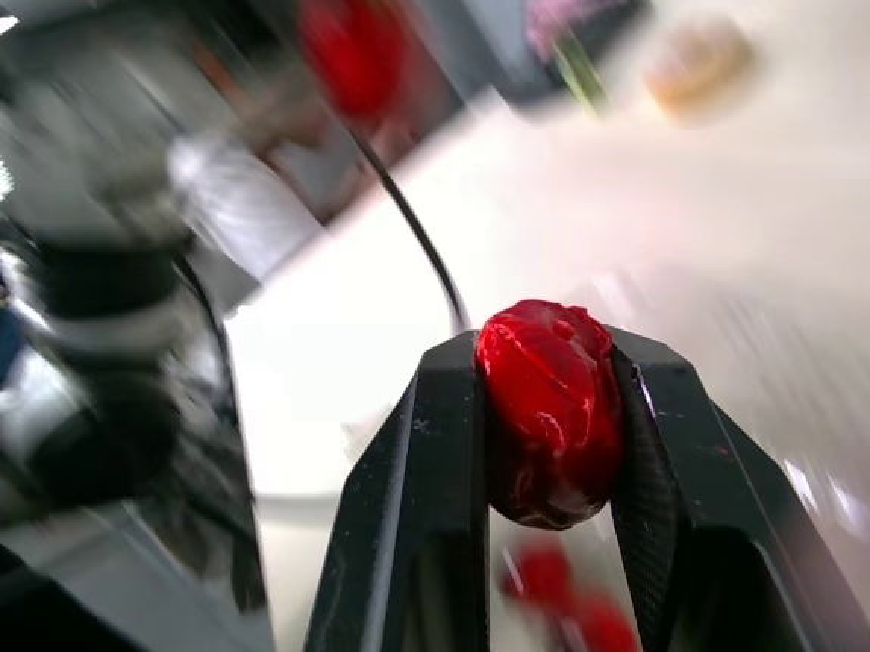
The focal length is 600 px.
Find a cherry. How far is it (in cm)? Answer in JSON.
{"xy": [550, 410], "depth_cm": 7.0}
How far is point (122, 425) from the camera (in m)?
0.25
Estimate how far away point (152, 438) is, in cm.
26.4
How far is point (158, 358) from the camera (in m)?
0.27
